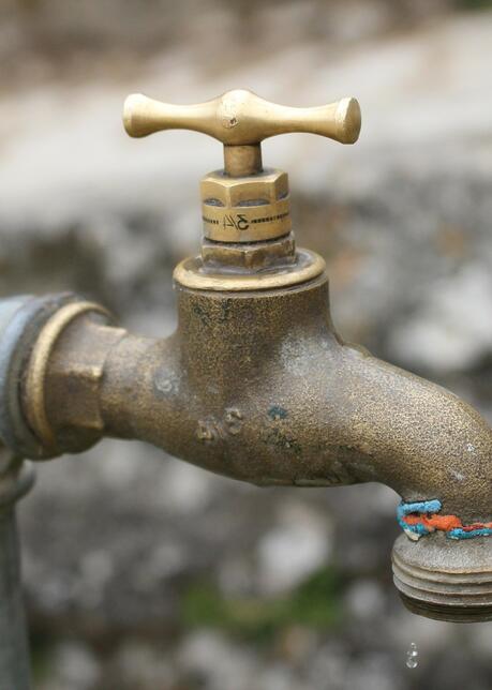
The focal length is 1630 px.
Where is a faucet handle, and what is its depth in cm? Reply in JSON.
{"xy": [241, 119], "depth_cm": 44.2}
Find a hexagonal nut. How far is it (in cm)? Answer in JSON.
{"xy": [244, 189], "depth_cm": 44.9}
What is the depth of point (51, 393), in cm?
49.5
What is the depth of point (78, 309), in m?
0.505
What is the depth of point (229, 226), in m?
0.454
